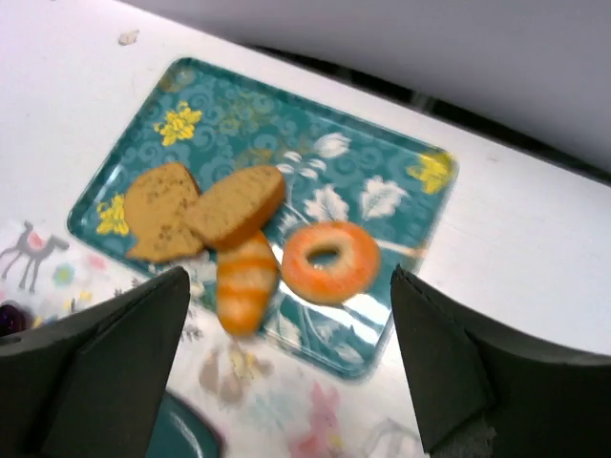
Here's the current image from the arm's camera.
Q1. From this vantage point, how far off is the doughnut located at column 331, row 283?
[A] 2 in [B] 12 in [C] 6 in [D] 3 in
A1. [B]

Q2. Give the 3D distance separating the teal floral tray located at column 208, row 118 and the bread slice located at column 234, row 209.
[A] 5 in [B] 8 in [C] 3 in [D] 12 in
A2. [A]

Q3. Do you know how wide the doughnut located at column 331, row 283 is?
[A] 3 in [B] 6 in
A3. [A]

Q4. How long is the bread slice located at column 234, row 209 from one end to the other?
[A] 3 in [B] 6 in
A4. [A]

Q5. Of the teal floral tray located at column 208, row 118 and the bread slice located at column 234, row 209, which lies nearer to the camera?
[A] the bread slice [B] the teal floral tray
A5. [A]

